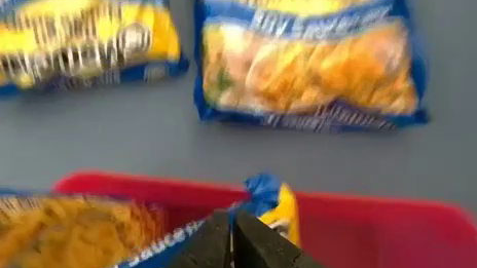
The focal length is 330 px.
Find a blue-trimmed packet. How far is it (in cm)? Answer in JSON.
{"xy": [313, 61], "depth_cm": 18.2}
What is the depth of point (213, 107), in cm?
18.4
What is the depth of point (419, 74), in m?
0.190
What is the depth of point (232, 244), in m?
0.092
